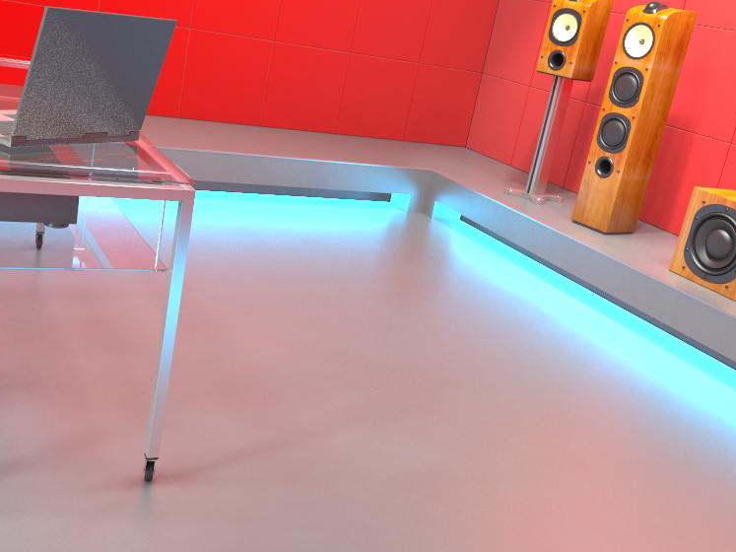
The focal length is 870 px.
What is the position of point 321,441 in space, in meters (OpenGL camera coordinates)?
(-0.12, -0.42, -2.25)

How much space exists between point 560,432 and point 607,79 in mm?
2777

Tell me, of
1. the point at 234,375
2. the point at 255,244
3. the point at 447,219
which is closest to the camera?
the point at 234,375

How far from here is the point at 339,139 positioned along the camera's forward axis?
521 cm

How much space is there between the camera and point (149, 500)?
186 centimetres

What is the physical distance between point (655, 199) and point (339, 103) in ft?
6.39

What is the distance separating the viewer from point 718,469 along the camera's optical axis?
2555 mm

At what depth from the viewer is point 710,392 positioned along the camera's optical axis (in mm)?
3123

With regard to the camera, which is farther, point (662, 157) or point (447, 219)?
point (447, 219)

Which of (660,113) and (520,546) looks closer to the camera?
(520,546)

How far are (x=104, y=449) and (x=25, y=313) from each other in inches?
31.4

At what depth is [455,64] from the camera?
5.60 meters

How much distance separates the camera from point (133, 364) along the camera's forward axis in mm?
2448

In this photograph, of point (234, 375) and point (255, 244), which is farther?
point (255, 244)

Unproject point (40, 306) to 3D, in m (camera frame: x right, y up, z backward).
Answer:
(-1.02, -0.09, -2.70)

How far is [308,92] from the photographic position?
5185 millimetres

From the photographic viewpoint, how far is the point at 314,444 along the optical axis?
2.23 meters

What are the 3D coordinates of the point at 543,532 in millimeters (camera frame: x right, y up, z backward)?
(404, -592, -2057)

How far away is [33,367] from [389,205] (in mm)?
2873

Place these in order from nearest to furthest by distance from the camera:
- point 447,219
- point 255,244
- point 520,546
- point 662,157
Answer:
point 520,546
point 255,244
point 662,157
point 447,219

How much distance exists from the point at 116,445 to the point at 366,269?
1.81m

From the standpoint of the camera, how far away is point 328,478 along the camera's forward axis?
82.2 inches

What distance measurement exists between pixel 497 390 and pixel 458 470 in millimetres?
567
